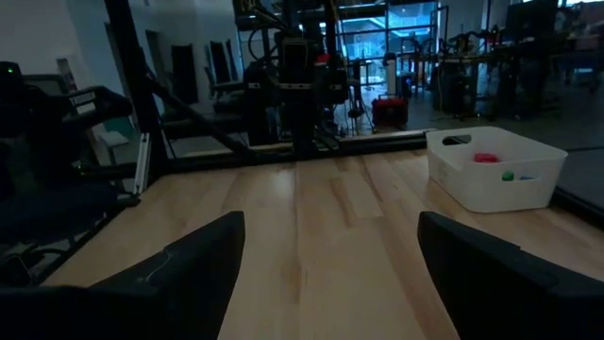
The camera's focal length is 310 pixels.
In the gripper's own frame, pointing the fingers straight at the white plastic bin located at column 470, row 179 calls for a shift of 22.7 cm right and 11.0 cm down.
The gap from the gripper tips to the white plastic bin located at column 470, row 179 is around 40.1 cm.
